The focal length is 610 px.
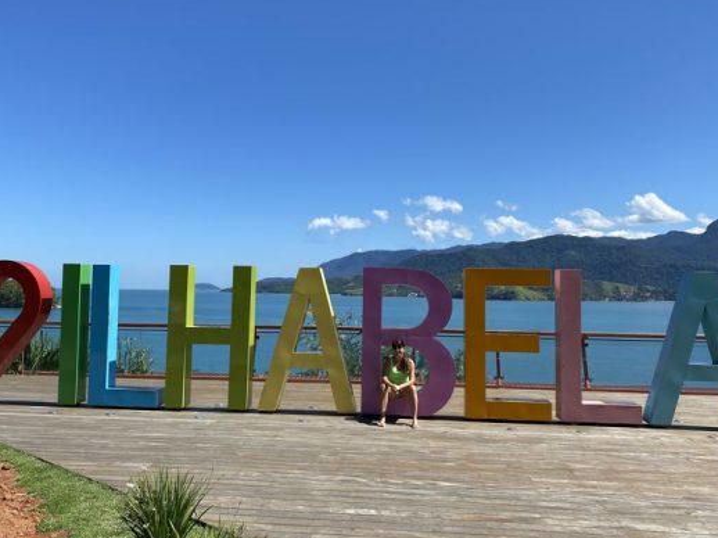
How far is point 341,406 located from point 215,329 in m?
2.36

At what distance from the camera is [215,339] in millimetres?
9635

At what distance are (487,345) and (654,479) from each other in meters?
3.17

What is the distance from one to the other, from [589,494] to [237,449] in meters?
3.91

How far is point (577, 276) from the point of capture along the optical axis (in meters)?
9.38

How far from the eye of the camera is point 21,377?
42.5 feet

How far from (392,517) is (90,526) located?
7.81 feet

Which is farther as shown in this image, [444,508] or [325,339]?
[325,339]

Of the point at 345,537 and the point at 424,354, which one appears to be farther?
the point at 424,354

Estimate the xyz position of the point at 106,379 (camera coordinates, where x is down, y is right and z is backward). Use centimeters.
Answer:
(177, -407, -979)

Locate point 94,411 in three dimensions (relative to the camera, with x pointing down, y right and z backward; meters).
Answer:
(2.24, -4.15, -9.57)

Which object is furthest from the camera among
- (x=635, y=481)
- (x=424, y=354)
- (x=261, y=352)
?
(x=261, y=352)

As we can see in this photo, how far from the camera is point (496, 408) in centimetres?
937

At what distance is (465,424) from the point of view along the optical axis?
9.08 meters

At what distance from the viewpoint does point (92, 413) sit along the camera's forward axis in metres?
9.34

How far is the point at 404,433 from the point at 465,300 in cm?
232

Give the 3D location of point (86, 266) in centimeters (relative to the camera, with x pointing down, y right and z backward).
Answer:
(-3, -449, -1001)

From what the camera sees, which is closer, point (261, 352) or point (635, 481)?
point (635, 481)

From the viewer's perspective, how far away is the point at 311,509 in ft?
17.4

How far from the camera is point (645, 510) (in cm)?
555

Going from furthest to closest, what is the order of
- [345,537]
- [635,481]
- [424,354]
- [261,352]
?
[261,352]
[424,354]
[635,481]
[345,537]

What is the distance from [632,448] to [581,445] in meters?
0.62

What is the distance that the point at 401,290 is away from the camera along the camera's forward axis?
11.0 m
